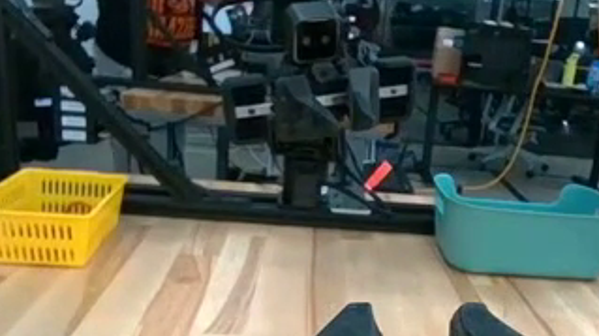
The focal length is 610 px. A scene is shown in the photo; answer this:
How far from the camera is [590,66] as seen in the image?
3.436 meters

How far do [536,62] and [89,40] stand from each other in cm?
247.7

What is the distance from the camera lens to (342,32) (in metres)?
0.598

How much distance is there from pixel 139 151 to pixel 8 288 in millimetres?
241

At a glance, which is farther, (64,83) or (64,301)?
(64,83)

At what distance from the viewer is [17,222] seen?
0.576m

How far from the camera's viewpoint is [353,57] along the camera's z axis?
61.2 centimetres

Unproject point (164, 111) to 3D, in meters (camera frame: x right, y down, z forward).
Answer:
(-0.371, -0.152, 1.782)

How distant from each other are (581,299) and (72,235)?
0.498 meters

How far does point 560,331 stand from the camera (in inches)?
20.44

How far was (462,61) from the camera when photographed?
3452mm

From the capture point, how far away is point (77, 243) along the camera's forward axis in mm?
585

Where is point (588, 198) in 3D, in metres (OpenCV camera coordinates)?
(0.352, 0.036, 0.713)

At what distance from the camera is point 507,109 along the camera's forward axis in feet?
13.434

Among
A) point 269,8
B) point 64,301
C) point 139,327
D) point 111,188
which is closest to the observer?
point 139,327

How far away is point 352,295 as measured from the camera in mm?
570

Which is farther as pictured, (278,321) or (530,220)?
(530,220)

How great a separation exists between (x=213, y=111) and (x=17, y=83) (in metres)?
1.028

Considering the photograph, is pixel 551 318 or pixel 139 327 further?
pixel 551 318

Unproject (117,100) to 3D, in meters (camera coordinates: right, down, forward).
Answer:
(-0.506, -0.185, 1.814)

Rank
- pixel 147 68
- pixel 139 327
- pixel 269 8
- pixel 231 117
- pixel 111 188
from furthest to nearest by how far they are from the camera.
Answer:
pixel 147 68
pixel 111 188
pixel 269 8
pixel 231 117
pixel 139 327

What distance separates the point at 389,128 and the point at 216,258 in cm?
22.2

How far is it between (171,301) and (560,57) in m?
3.561
